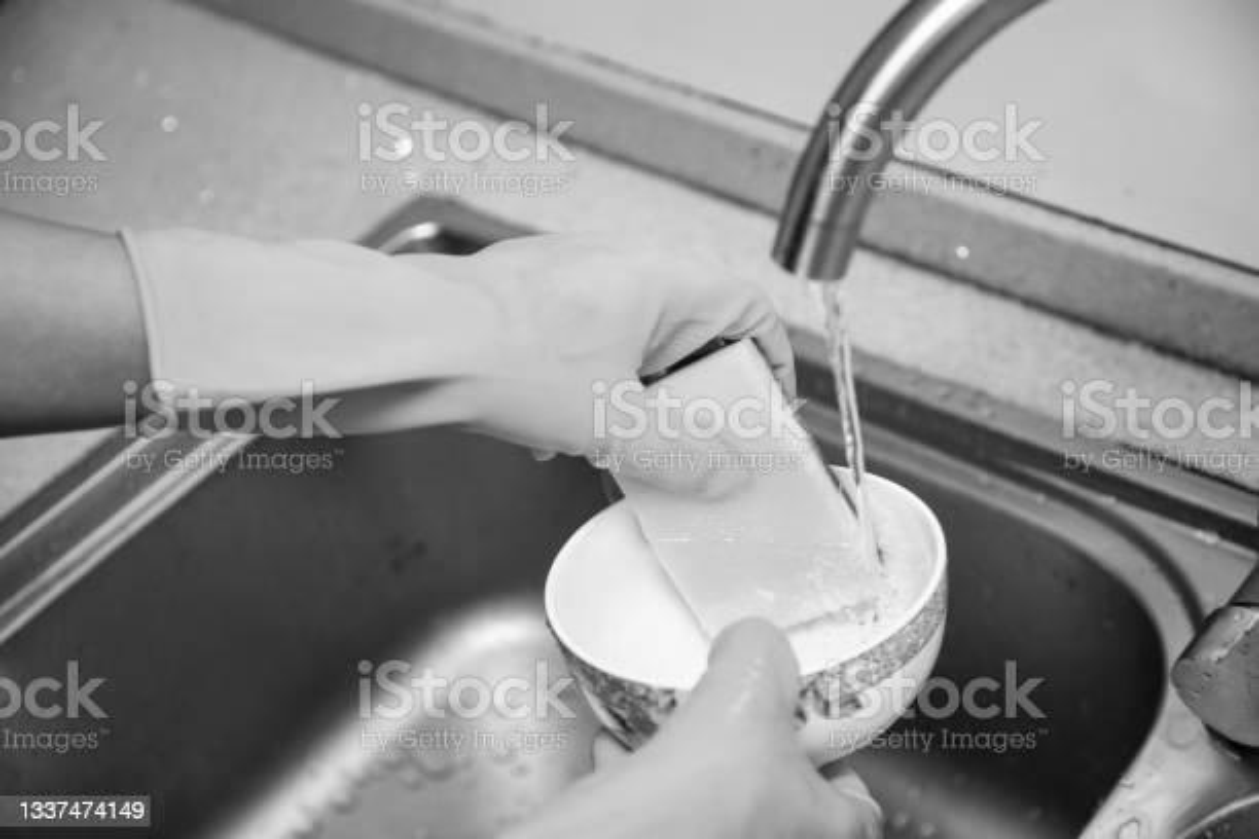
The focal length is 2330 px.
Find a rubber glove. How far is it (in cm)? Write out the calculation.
Pixel: (445, 330)
Endpoints: (149, 317), (790, 354)
Size in pixels = √((790 − 149)² + (354 − 317)²) = 642 px
Physical size ≈ 20.2 cm
Distance from the camera = focal length × physical size ÷ size in pixels = 2330 × 20.2 ÷ 642 = 73.3 cm
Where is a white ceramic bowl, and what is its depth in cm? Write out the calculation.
Pixel: (673, 648)
Endpoints: (550, 624), (941, 636)
Size in pixels = √((941 − 550)² + (636 − 624)²) = 391 px
Physical size ≈ 12.6 cm
Distance from the camera = focal length × physical size ÷ size in pixels = 2330 × 12.6 ÷ 391 = 75.1 cm
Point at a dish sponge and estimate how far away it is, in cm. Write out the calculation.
Pixel: (762, 515)
Endpoints: (679, 371), (828, 646)
Size in pixels = √((828 − 679)² + (646 − 371)²) = 313 px
Physical size ≈ 10.1 cm
Distance from the camera = focal length × physical size ÷ size in pixels = 2330 × 10.1 ÷ 313 = 75.2 cm
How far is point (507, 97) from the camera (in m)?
1.06
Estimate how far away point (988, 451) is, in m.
0.85
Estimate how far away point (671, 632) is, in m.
0.79
